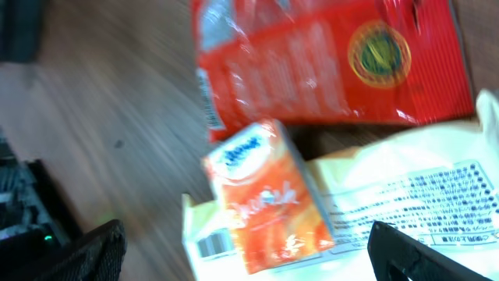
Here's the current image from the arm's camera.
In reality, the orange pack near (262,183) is 0.052 m wide.
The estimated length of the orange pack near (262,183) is 0.073 m.
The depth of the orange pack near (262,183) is 0.134 m.
